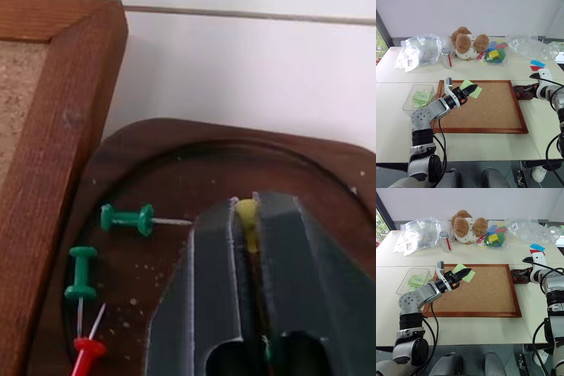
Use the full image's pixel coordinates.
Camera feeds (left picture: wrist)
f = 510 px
### Length of the straight line joining the tray @ [362, 212] and the spot at [7, 104]?
a. 218 mm b. 55 mm c. 109 mm
c.

### Compute the depth of the tray @ [362, 212] in camera coordinates.
a. 225 mm b. 604 mm c. 137 mm d. 369 mm
c.

### How far does the spot at [80, 367] lie from the point of view of this shot?
a. 190 mm b. 119 mm
b.

### What distance is the spot at [47, 120] from the camera at?
a. 35 mm b. 147 mm c. 56 mm d. 91 mm
b.

### Looking at this photo, would you say the spot at [7, 104] is nearer to the camera than the spot at [170, 298]?
a. No b. Yes
a.

### Tell me the distance from the camera to the spot at [16, 171].
a. 77 mm b. 141 mm
b.

### The spot at [47, 120] is how far from the spot at [80, 367]?
a. 70 mm b. 45 mm
a.

